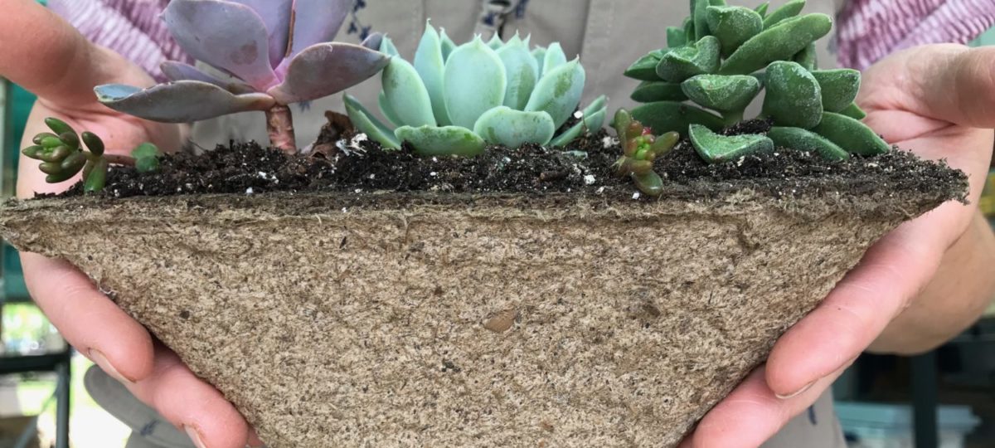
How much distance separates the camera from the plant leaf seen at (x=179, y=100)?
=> 25 centimeters
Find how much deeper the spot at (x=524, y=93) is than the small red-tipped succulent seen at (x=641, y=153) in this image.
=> 4 centimeters
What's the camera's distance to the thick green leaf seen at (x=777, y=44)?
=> 27 centimeters
